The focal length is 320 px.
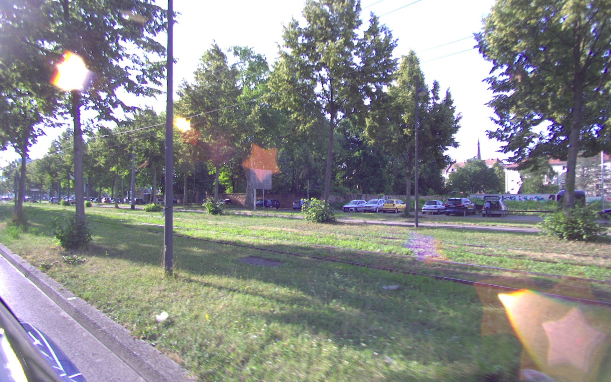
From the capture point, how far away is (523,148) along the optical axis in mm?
20259

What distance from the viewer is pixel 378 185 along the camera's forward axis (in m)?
66.2

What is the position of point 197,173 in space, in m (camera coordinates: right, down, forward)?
(-24.70, -3.87, 76.27)

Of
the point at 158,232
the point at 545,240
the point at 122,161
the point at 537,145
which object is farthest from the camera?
the point at 122,161

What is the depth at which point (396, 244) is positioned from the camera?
31.4 ft

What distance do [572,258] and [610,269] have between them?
128 centimetres

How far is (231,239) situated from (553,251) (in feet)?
30.5

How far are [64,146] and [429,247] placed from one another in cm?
4684

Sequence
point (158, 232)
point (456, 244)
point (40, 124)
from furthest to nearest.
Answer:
point (40, 124) → point (158, 232) → point (456, 244)

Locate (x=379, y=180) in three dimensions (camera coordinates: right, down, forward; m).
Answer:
(17.15, -2.07, 69.48)

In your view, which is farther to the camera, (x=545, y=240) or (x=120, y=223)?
(x=120, y=223)

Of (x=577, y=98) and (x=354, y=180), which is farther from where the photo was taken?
(x=354, y=180)

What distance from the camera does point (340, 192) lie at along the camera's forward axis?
52.2 metres

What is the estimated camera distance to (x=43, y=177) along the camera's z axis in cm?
6229

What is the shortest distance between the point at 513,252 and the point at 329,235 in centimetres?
586

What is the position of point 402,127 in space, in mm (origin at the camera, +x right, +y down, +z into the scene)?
(7467, -4456, 23269)

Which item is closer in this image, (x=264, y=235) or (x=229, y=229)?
(x=264, y=235)

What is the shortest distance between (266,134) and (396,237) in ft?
80.4

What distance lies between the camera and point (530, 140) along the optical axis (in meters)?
19.9

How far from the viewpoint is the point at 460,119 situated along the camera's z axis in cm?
2264

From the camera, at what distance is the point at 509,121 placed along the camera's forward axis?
2073 cm

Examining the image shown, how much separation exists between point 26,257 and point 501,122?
80.4 ft

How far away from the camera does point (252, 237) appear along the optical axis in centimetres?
1098
